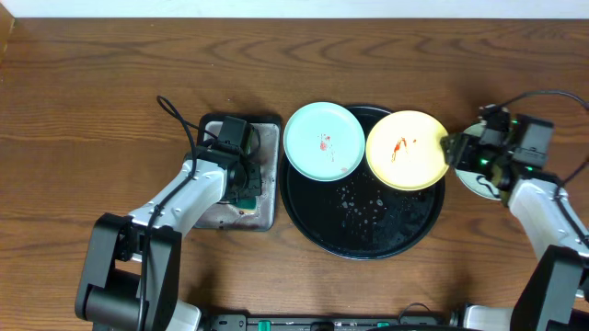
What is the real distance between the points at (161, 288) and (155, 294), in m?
0.010
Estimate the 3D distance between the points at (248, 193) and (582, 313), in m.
0.548
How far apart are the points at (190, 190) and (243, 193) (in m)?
0.271
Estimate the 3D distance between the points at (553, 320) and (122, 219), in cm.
46.8
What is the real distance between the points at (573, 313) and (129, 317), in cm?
47.5
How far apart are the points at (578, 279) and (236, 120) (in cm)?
51.7
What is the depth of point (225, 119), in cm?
71.3
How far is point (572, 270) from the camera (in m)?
0.430
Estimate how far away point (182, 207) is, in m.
0.513
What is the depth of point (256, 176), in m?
0.818
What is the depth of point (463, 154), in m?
0.778
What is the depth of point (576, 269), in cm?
43.0
